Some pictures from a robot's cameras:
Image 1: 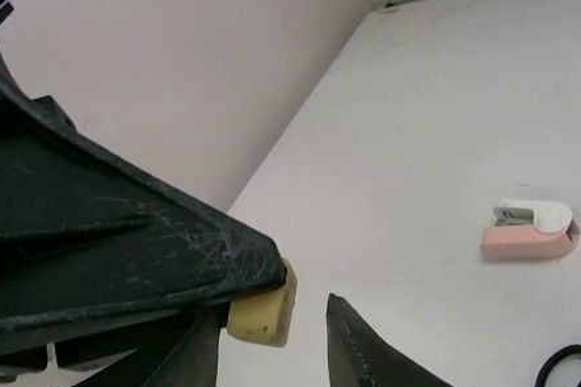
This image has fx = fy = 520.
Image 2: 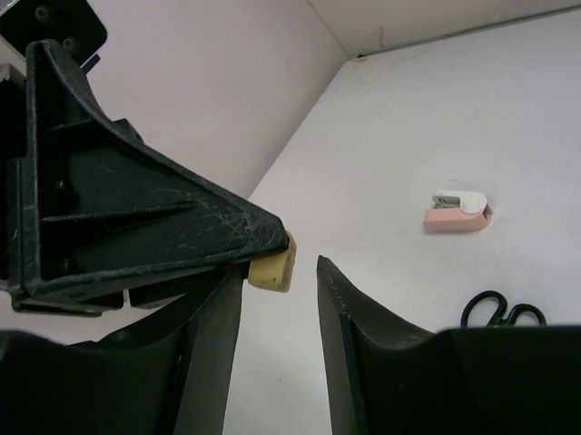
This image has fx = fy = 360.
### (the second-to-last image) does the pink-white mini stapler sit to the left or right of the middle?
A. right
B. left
A

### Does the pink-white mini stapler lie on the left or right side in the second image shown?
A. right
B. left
A

